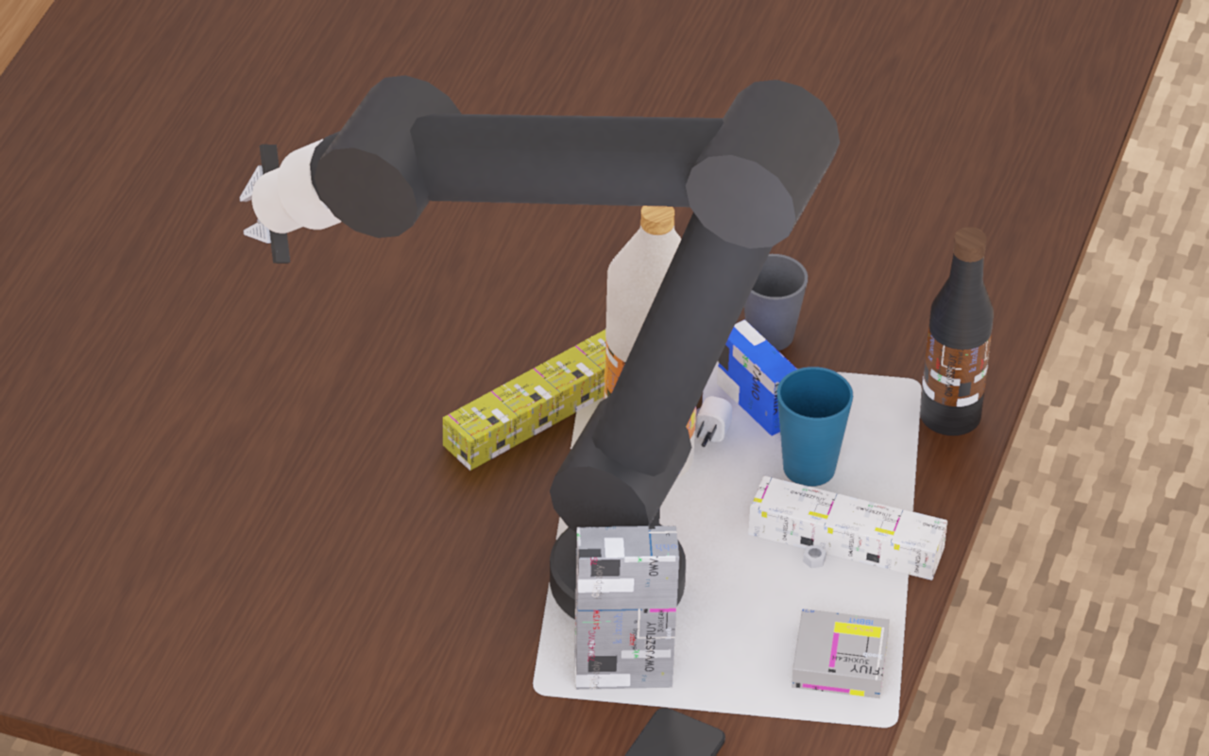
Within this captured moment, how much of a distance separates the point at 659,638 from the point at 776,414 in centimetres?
35.2

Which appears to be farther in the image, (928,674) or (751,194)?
(928,674)

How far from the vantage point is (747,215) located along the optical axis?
10.747 feet

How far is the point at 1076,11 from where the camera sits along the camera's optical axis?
4.351m

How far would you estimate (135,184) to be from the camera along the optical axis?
13.495 ft

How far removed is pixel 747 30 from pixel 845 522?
2.549ft

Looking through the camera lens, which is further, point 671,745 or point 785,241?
point 785,241

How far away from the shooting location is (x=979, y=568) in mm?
4752

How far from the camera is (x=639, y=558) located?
3.509m

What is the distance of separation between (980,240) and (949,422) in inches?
8.49

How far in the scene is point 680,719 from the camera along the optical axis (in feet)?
11.787

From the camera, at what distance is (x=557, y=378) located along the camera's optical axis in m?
3.863

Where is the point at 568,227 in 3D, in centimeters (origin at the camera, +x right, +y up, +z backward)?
(-3.7, 15.4, -408.0)

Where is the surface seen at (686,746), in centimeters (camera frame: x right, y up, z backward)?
(7.3, -32.9, -357.0)

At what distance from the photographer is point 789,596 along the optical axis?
371.5 centimetres

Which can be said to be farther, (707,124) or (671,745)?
(671,745)

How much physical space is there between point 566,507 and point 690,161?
17.41 inches
